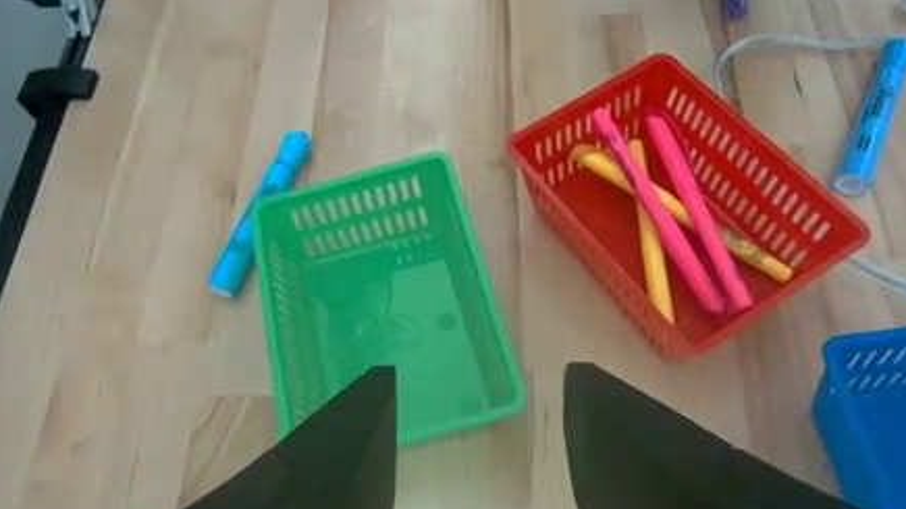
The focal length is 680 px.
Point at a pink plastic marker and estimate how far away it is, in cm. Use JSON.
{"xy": [670, 233], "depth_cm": 36.2}
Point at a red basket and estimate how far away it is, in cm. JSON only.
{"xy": [771, 202], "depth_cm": 36.0}
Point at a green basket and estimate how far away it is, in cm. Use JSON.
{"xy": [379, 300], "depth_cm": 39.8}
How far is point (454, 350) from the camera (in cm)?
37.7
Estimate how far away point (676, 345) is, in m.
0.326
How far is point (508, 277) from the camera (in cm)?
39.6
